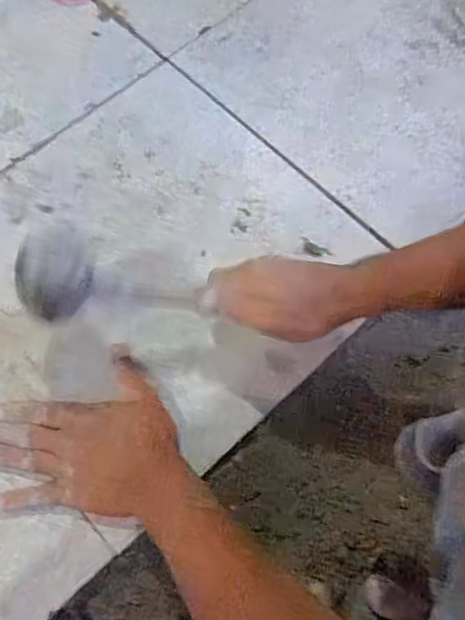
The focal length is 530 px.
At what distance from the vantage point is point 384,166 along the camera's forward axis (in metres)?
0.607

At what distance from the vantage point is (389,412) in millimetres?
579

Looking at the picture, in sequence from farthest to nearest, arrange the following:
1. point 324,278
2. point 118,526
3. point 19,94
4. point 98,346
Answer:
point 19,94 > point 98,346 > point 118,526 > point 324,278

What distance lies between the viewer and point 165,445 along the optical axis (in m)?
0.458

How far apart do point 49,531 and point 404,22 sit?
712mm

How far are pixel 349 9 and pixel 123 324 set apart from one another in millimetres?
508

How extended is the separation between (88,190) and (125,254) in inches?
3.60

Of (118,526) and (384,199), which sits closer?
(118,526)

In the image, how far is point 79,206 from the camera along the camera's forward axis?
584 millimetres

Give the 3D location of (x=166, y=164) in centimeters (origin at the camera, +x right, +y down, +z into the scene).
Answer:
(-7.6, -16.6, 60.5)

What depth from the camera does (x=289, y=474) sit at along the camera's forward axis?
0.540m

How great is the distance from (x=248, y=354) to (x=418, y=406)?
0.658 feet

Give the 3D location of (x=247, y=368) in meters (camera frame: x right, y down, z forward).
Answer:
(0.015, 0.058, 0.524)

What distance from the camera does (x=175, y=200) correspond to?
592 millimetres

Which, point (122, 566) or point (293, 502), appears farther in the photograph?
point (293, 502)

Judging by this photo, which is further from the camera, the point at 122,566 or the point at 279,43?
the point at 279,43

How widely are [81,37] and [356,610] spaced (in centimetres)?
71.2

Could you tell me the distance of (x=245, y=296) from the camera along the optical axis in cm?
43.5

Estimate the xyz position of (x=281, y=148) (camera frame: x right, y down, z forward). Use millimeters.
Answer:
(56, -187, 618)

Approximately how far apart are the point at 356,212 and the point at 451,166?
125 mm

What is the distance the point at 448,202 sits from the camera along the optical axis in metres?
0.591

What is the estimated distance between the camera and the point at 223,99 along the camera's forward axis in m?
0.643

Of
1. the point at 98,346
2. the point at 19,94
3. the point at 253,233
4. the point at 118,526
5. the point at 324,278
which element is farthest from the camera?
the point at 19,94
